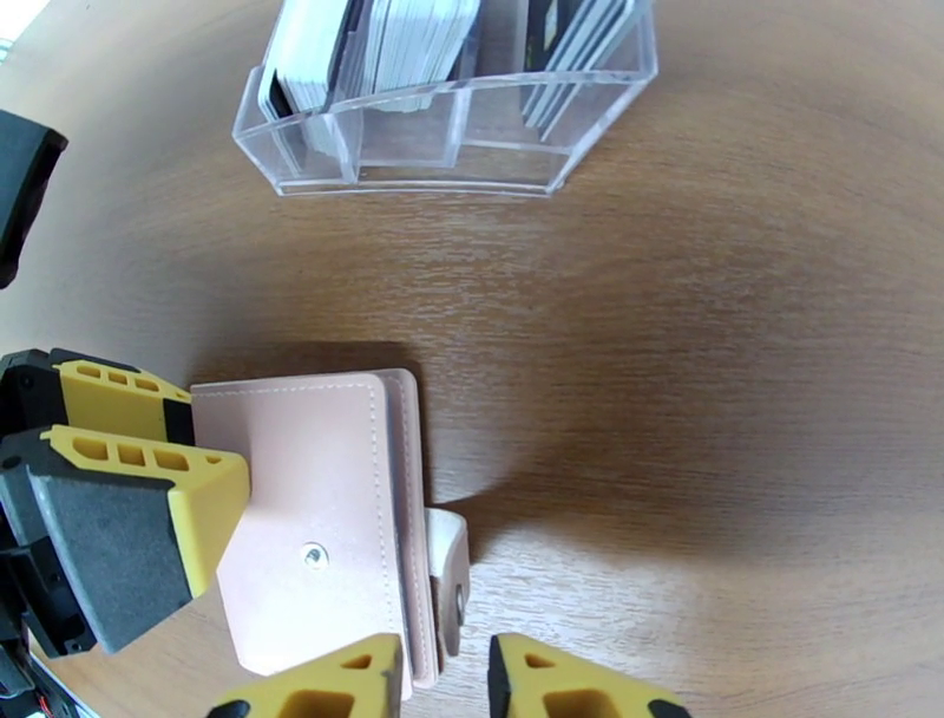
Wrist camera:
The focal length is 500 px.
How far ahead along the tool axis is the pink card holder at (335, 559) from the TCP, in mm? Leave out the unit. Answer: 39
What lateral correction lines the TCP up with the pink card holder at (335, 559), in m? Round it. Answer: left: 0.04
